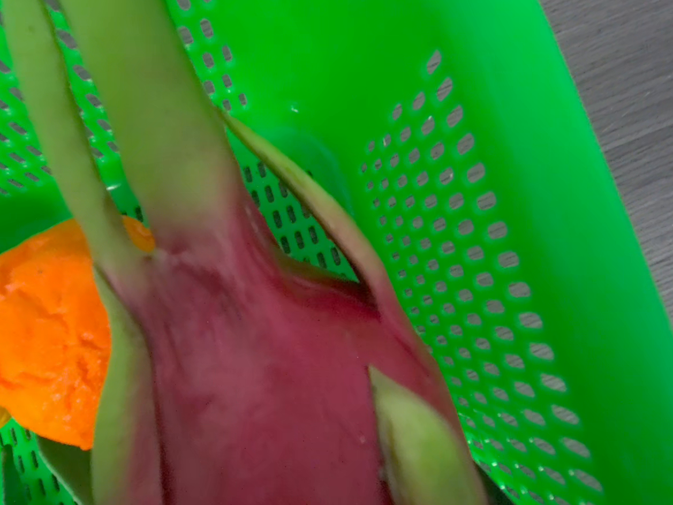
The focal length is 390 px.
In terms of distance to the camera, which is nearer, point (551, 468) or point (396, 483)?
point (396, 483)

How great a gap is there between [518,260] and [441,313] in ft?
0.154

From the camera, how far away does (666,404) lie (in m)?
0.080

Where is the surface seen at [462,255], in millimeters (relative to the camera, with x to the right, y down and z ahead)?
(38, 1, 121)

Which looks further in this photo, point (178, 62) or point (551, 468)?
point (551, 468)

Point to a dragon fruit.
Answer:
(267,414)

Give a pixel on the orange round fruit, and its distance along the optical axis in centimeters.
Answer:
(38, 336), 11.3 centimeters

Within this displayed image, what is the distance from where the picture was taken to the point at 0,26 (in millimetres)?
100

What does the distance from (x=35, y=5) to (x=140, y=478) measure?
9.1 centimetres

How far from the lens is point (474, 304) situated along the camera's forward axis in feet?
0.408

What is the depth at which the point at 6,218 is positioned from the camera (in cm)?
16.5

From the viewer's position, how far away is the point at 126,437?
0.211 feet

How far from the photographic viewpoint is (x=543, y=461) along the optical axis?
121mm

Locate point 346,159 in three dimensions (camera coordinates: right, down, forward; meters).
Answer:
(0.004, -0.037, 0.168)

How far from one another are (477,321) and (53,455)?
0.528 feet

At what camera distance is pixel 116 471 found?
0.063 metres

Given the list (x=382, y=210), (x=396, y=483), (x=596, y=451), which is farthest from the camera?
(x=382, y=210)

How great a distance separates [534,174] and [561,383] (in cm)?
5.6

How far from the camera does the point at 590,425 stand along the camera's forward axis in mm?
99
